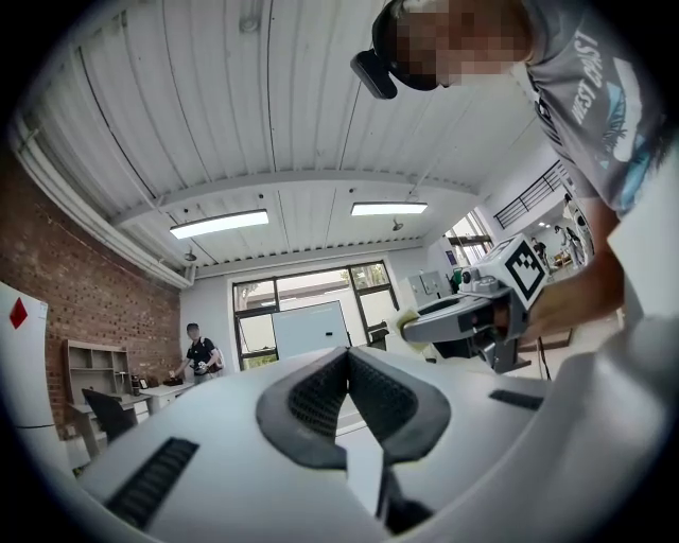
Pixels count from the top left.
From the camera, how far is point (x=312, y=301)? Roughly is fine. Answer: Approximately 340 centimeters.
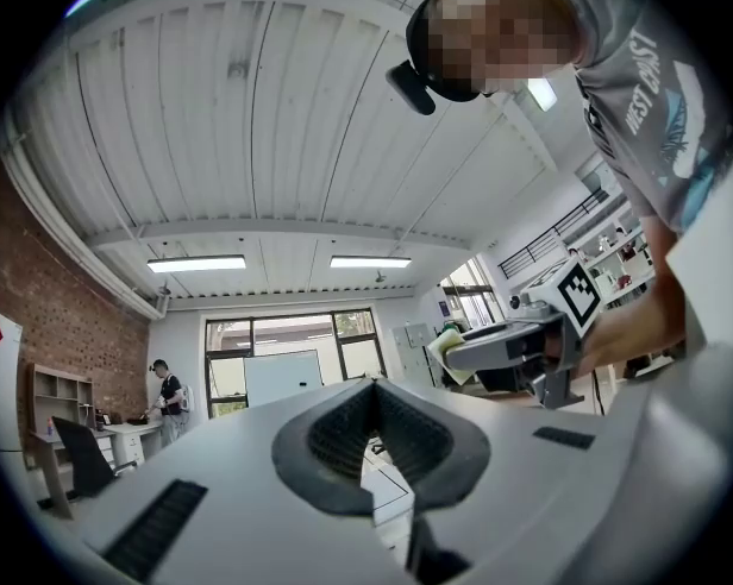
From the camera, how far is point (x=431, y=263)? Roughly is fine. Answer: Approximately 367 centimeters.
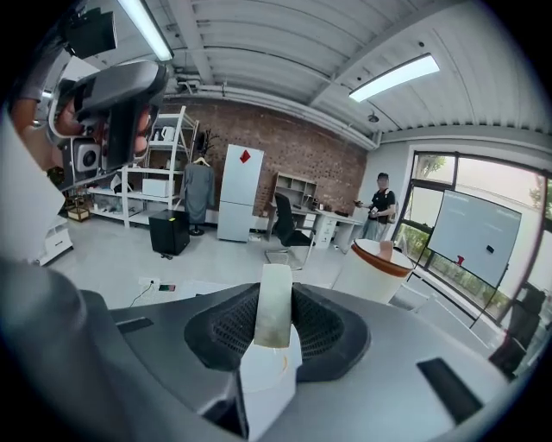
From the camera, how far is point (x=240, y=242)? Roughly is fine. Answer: Approximately 227 centimeters.
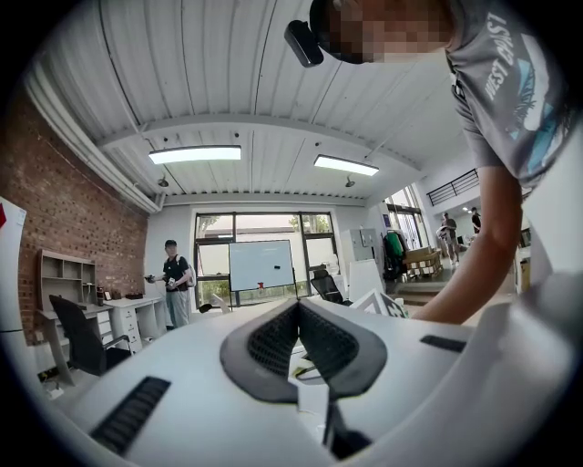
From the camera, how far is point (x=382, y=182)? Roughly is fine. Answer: Approximately 316 centimeters.
